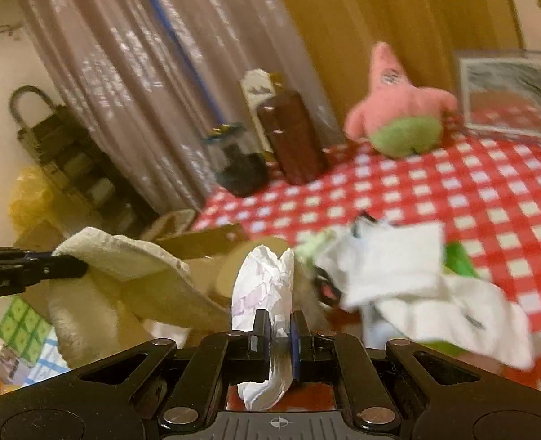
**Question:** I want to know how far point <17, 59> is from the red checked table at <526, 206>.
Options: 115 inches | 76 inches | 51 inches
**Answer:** 115 inches

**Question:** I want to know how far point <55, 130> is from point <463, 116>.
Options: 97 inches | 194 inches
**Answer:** 97 inches

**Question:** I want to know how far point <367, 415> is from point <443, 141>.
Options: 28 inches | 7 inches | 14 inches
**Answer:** 28 inches

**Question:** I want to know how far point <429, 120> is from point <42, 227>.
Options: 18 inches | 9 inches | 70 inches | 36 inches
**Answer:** 70 inches

